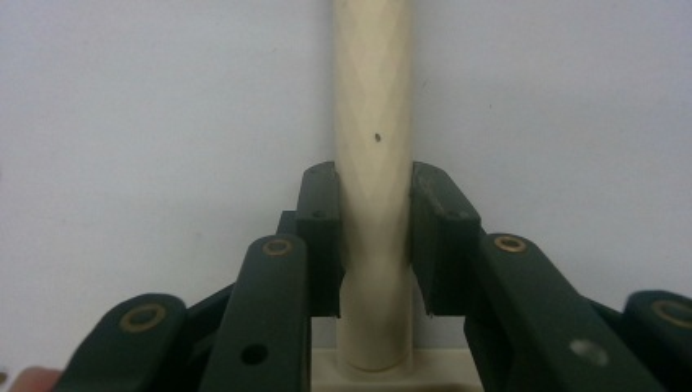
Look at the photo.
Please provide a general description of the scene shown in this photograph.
Two dark gripper fingers with brass-coloured rings at their joints extend from the bottom of the view toward a cream-coloured cylindrical object with a faint diamond pattern. The cylinder meets a flat cream-coloured piece at its lower end, and the background is a plain, pale surface. Part of what appears to be a fingertip is visible in the lower left corner.
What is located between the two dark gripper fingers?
A cream-coloured cylinder
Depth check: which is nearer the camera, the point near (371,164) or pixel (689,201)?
The point near (371,164).
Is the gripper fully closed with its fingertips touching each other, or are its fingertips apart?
The gripper is partly open, with its fingertips held apart by the object between them.
